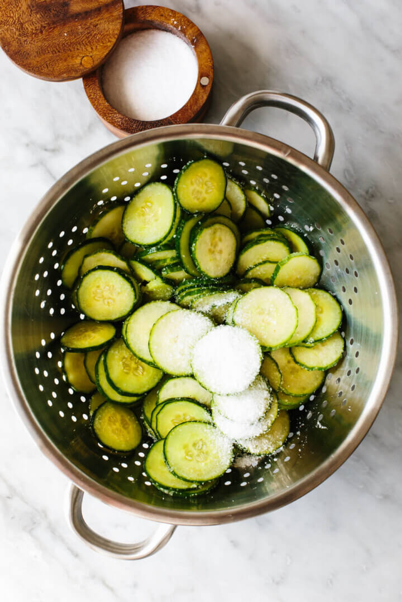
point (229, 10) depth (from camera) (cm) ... 56.2
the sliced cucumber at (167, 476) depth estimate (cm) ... 46.7
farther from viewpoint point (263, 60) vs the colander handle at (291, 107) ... point (263, 60)
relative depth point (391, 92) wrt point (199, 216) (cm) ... 8.1
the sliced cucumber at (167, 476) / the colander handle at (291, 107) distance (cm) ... 27.2
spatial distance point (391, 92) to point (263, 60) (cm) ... 11.2
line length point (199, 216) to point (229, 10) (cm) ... 20.9
